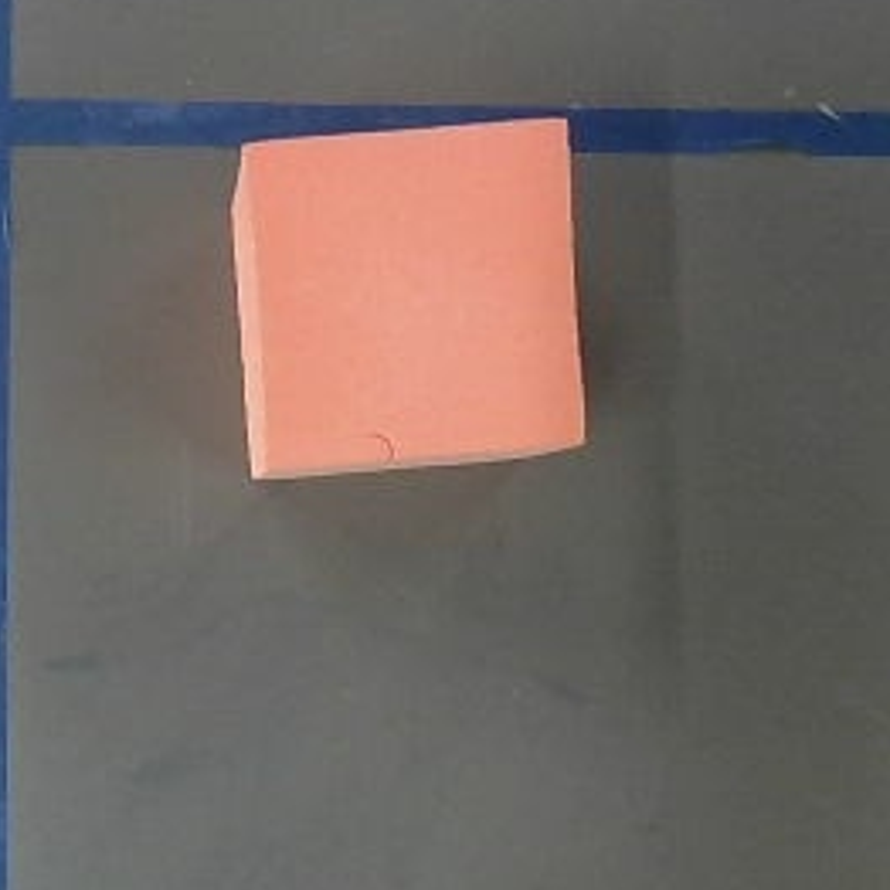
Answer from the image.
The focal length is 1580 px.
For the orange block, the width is 6.0 centimeters.
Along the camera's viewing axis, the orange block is 28.9 centimeters out.
